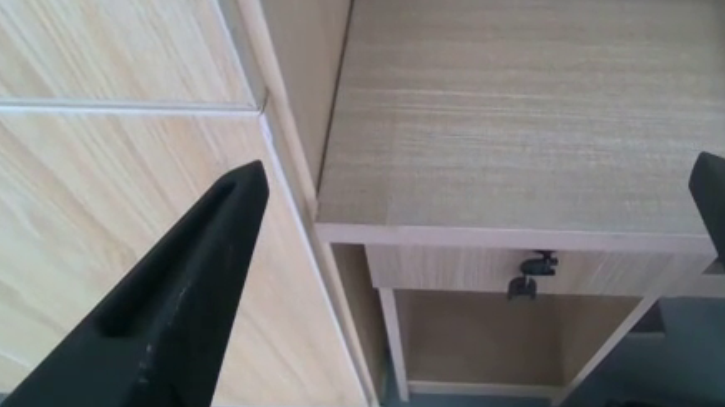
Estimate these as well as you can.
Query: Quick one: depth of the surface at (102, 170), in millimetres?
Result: 374mm
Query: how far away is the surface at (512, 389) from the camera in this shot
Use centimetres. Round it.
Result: 94cm
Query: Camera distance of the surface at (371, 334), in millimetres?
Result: 751mm
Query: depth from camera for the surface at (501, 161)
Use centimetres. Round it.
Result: 41cm
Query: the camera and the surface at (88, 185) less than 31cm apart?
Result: no
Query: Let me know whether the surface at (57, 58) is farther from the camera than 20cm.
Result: yes
